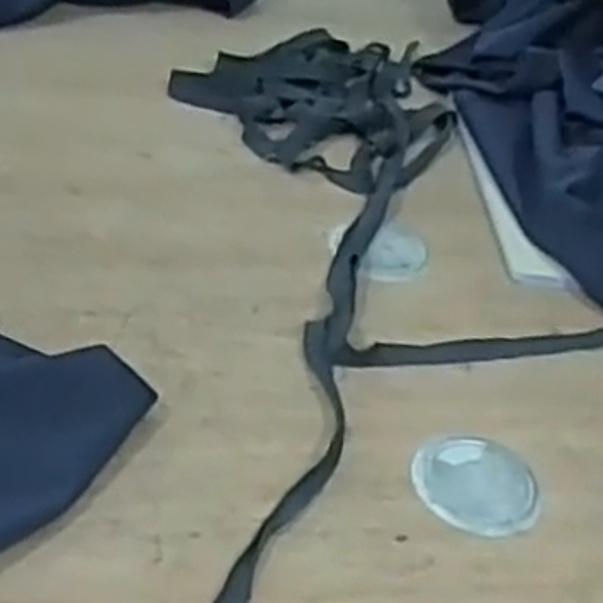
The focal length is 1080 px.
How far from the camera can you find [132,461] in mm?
550

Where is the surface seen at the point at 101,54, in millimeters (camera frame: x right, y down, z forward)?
(-163, -201, 874)

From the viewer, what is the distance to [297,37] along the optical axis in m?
0.888

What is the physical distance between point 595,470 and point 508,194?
0.776 ft

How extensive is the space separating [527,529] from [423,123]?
37.7 cm

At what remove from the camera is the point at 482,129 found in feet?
2.744

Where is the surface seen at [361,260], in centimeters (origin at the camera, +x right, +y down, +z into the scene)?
(3.7, -2.6, 70.3)

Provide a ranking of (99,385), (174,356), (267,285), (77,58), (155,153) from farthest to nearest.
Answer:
1. (77,58)
2. (155,153)
3. (267,285)
4. (174,356)
5. (99,385)

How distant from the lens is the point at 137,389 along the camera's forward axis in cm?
55.8

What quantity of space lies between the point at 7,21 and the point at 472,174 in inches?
15.72

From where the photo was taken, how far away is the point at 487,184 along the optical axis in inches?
31.39

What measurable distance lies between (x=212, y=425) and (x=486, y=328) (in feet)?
0.647

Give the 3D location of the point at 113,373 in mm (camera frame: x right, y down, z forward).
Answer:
(-98, 37, 555)

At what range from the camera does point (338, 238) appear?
727 mm

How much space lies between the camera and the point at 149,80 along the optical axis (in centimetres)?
84.7

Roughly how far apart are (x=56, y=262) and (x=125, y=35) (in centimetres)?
31.3

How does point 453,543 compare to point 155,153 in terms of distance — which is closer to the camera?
point 453,543

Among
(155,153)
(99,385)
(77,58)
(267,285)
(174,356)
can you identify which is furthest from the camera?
(77,58)

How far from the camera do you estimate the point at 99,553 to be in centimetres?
50.3

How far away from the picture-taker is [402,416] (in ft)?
2.001

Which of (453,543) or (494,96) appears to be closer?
(453,543)

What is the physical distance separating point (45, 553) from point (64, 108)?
408 millimetres
